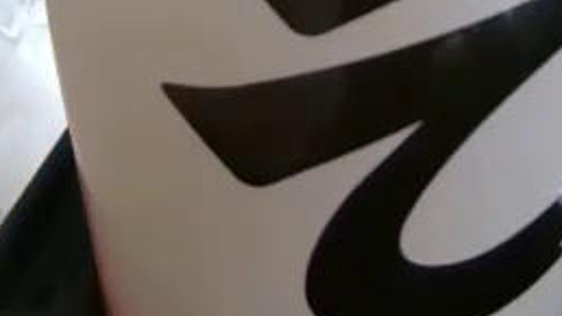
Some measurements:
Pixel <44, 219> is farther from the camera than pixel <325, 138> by thirty-three millimetres.
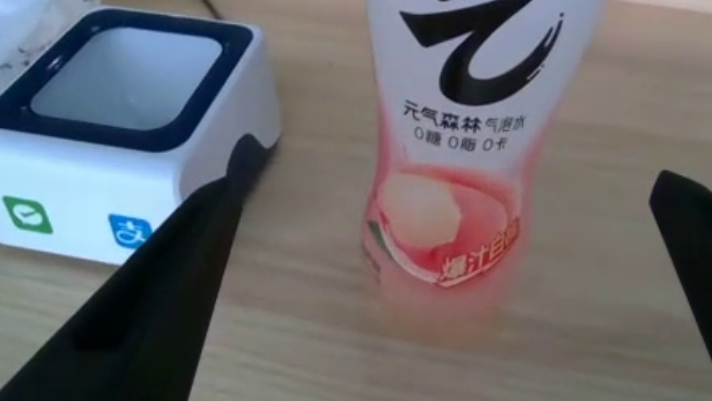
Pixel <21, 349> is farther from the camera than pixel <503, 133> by seventy-eight millimetres.
